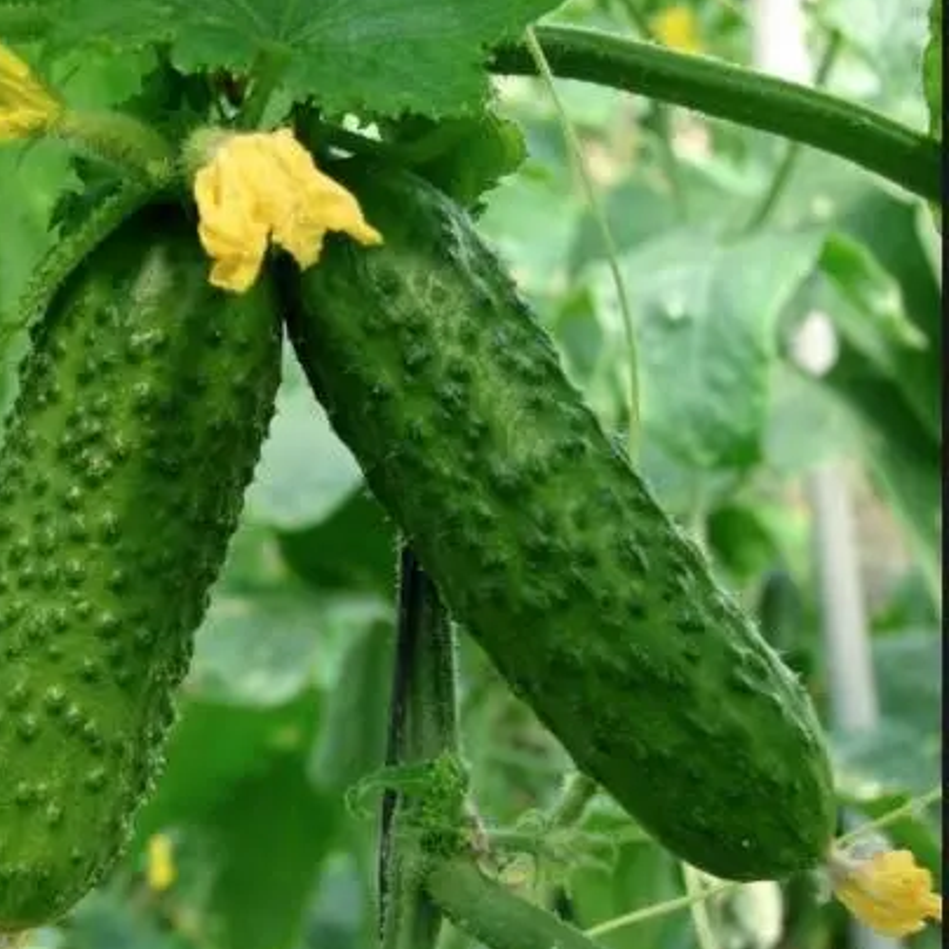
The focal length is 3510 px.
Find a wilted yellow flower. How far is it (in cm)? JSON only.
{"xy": [268, 205], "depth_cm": 47.1}
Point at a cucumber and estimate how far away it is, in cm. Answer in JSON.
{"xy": [97, 571], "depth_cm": 49.3}
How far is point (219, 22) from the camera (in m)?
0.482
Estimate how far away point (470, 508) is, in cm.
49.6
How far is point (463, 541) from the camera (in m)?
0.496
